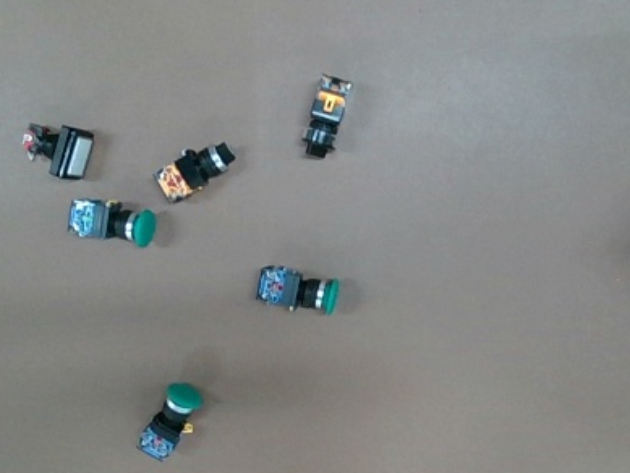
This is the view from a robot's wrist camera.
camera to the spot at pixel column 347, row 240 distance pls
Tell me briefly.
Approximately 0.641 m.

Please compute the straight-line distance between the spot at pixel column 336, row 399 and the spot at pixel column 138, row 180. Tell me briefly.
That's roughly 0.305 m.

How far back from the lens is the spot at pixel column 138, row 180? Tell me briefly.
The camera is 0.652 m from the spot at pixel column 138, row 180.

Find the distance between the spot at pixel column 543, row 175 and the camera. Tell me briefly.
The depth is 0.620 m.

If I'm looking through this camera, how far away is the spot at pixel column 546, row 392? Tell me briefly.
Depth: 0.639 m.

Depth to the spot at pixel column 624, row 132, please. Tell me briefly.
0.610 m or so.

How far do you reckon the spot at pixel column 543, row 175 is from the spot at pixel column 347, row 240? Tell me briefly.
Looks like 0.207 m.

I'd like the distance from the camera to the spot at pixel column 336, row 399. Tell me briefly.
Close to 0.657 m.

